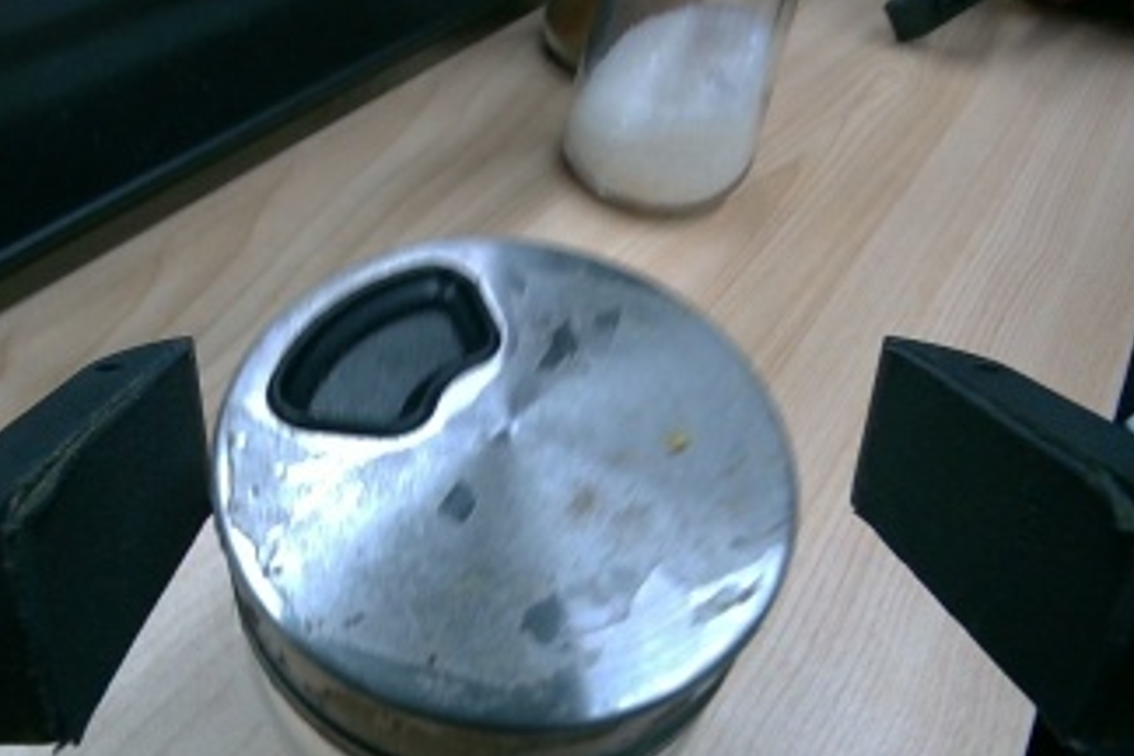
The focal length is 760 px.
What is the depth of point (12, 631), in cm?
6.5
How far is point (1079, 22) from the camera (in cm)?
39.9
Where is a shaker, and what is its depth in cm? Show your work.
Location: (698, 5)
Opposite edges: (589, 46), (768, 94)
Size in the image = sqrt((768 - 589)^2 + (94 - 46)^2) = 185 px
True size ≈ 5.9 cm
Distance from the camera = focal length * true size / size in the image = 760 * 5.9 / 185 = 24.2 cm
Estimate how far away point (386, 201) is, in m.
0.24
